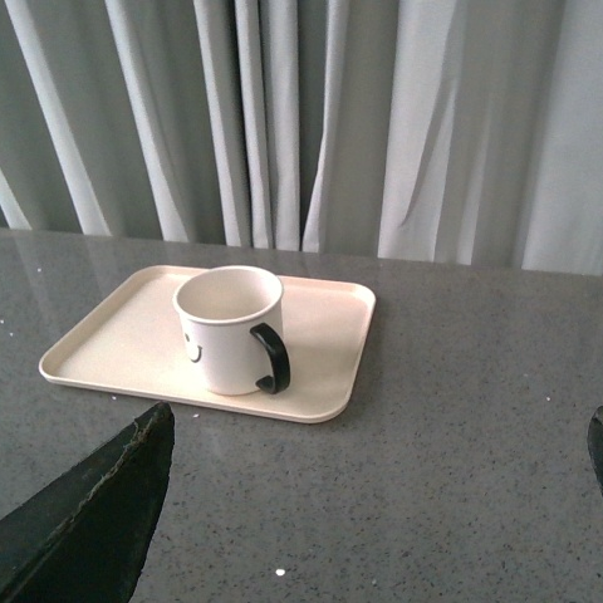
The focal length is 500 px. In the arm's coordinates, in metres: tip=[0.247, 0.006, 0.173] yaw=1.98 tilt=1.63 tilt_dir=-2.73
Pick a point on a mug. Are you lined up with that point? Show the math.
Mug: pixel (230, 304)
Spot straight below the gripper: below the image
Offset right in the image ≈ -0.120 m
Offset up in the image ≈ 0.355 m
Image right, in the arm's axes = (cos(yaw), sin(yaw)) = (cos(1.98), sin(1.98)) = (-0.398, 0.917)
Image up, in the arm's axes = (-sin(yaw), cos(yaw)) = (-0.917, -0.398)
Move = offset right × image right + offset up × image up = -0.120 × (-0.398, 0.917) + 0.355 × (-0.917, -0.398) = (-0.278, -0.251) m
New position = tip + move = (0.247, 0.006) + (-0.278, -0.251) = (-0.031, -0.245) m
Length of the move = √((-0.278)² + (-0.251)²) = 0.375 m
Lined up (within 0.02 m)? 0.375 ≥ 0.02, so no
